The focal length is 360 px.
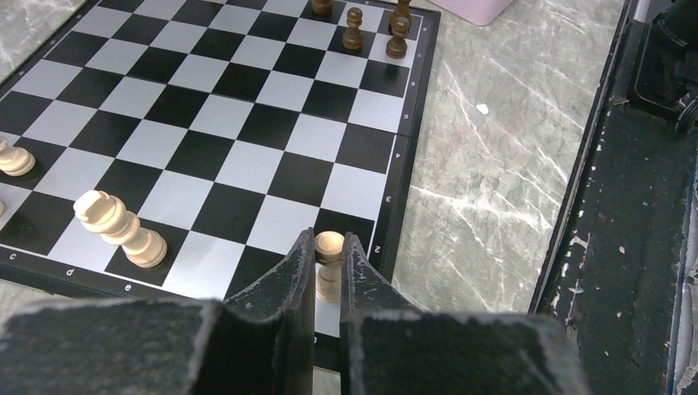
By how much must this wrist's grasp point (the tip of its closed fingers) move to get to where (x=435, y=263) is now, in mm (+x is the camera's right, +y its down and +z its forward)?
(56, 19, 55)

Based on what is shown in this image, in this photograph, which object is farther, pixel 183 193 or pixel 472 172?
pixel 472 172

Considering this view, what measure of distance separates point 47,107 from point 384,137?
21.9 cm

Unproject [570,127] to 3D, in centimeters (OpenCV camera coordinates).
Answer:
(16.4, -5.4, 26.0)

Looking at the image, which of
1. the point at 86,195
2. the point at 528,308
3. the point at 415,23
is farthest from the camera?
the point at 415,23

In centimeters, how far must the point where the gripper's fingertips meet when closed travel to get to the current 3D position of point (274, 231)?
5.4

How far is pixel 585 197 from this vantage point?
0.23m

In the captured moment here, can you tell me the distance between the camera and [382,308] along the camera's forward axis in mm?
76

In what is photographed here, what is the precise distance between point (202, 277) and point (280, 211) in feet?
0.17

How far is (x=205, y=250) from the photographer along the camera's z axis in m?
0.18

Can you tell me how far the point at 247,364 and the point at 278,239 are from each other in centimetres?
15.2

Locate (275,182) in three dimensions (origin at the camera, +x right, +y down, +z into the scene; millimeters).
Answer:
(-42, -10, 206)

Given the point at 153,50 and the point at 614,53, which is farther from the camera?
the point at 614,53

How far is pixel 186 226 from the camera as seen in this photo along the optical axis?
190 mm

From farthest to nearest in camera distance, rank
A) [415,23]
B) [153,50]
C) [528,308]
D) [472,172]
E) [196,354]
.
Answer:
[415,23], [153,50], [472,172], [528,308], [196,354]

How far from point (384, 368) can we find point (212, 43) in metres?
0.29

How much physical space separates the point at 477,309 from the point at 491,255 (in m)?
0.03

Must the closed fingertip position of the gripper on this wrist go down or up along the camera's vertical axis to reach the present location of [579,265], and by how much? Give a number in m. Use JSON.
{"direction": "down", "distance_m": 0.021}

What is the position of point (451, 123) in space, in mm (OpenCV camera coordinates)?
(75, -55, 256)

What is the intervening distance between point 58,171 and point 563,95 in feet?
1.15

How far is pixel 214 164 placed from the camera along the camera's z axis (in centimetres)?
21.1

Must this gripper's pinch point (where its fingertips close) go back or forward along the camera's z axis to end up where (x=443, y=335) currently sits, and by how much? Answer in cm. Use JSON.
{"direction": "back", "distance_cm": 11.7}

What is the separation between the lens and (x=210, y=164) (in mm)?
210

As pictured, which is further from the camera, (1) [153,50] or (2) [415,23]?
(2) [415,23]

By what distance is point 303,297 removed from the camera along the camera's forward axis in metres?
0.08

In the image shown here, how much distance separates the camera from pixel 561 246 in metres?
0.21

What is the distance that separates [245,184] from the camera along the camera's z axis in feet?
0.67
